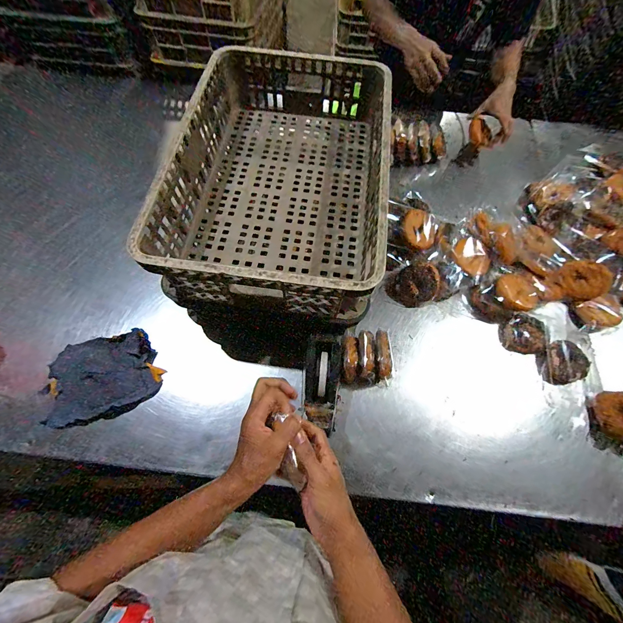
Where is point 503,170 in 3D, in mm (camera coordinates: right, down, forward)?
(637, -468, 968)

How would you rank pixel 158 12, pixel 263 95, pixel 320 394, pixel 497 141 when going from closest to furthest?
pixel 320 394
pixel 263 95
pixel 497 141
pixel 158 12

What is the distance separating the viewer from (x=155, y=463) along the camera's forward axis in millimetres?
580

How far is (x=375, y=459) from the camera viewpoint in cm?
60.5

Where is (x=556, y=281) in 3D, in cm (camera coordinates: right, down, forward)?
(60.4, -7.3, 71.9)

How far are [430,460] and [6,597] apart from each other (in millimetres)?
624

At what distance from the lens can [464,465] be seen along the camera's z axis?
60.1 cm

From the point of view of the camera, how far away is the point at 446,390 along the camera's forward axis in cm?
65.1

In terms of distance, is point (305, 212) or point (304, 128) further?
point (304, 128)

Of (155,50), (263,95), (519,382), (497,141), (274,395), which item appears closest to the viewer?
(274,395)

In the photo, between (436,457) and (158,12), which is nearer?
(436,457)

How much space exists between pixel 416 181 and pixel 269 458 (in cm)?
94.5

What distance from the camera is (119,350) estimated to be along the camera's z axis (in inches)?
25.36

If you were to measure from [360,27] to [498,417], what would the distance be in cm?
176.6

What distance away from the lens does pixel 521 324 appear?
69.1 cm

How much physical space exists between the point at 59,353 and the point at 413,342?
0.81m

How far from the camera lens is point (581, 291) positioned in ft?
2.36

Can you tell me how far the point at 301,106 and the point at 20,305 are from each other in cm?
85.3

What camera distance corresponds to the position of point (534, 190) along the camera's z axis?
83.8cm

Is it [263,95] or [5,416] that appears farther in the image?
[263,95]

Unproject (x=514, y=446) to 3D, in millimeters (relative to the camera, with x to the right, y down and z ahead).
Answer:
(429, 285, 616)

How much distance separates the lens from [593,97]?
42.60 inches

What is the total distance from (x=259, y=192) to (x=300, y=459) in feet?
1.88
